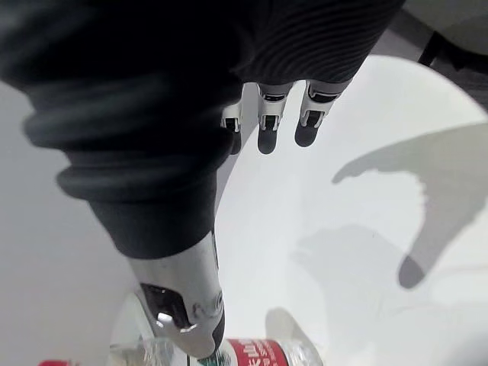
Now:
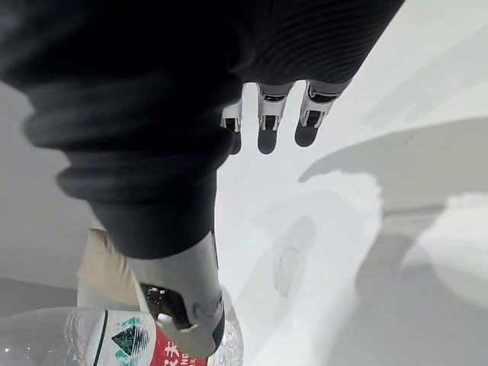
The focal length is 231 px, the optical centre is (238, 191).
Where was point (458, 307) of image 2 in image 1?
out of view
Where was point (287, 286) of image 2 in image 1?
out of view
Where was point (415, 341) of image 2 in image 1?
out of view
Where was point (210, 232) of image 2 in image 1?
on the gripper
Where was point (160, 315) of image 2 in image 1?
on the gripper
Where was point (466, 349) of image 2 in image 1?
out of view
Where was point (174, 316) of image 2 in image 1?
on the gripper
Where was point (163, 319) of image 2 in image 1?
on the gripper
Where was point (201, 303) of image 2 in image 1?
on the gripper
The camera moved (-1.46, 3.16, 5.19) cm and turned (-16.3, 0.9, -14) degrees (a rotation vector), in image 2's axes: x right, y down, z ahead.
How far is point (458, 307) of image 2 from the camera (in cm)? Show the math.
Same point in image 1: out of view, so can't triangulate
Estimated depth ≈ 10.2 cm
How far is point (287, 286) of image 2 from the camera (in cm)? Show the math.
Same point in image 1: out of view, so can't triangulate
Estimated depth ≈ 19.3 cm
